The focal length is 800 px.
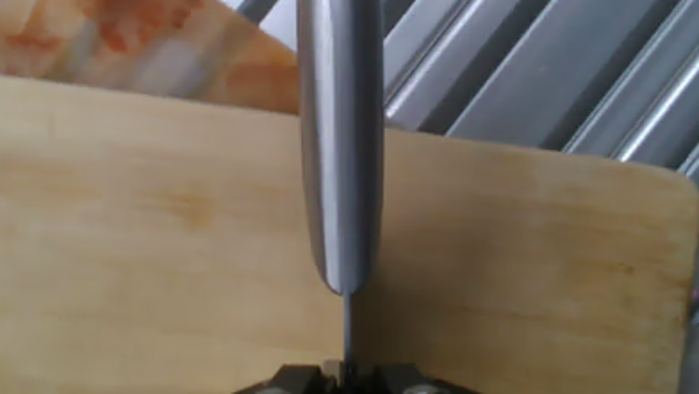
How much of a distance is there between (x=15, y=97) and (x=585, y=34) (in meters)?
0.205

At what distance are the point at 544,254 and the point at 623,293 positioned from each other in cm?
3.1

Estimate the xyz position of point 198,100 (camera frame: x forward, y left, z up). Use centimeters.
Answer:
(29.4, 5.5, 3.5)

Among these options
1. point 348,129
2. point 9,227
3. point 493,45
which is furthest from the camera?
point 493,45

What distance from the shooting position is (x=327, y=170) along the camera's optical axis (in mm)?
157

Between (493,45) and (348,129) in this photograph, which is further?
(493,45)

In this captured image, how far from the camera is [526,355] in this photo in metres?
0.284

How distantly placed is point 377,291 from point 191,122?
0.284 ft

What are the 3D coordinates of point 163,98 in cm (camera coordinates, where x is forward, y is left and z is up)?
(27.6, 6.4, 3.4)

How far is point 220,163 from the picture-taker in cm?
27.7

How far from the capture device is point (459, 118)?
29.8cm

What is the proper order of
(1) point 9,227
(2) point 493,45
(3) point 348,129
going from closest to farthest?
(3) point 348,129 < (1) point 9,227 < (2) point 493,45

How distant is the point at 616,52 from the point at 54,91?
20.2cm

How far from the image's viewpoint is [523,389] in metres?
0.285

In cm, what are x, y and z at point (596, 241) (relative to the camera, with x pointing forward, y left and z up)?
(28.3, -8.7, -1.6)

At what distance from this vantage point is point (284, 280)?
11.03 inches

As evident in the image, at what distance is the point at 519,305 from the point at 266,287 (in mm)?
88

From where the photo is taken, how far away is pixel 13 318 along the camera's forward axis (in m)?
0.278

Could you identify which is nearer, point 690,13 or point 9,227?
point 9,227

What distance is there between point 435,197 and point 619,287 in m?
0.072

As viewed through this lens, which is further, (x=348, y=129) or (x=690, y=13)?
(x=690, y=13)

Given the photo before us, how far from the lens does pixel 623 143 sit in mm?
300

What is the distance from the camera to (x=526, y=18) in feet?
0.973
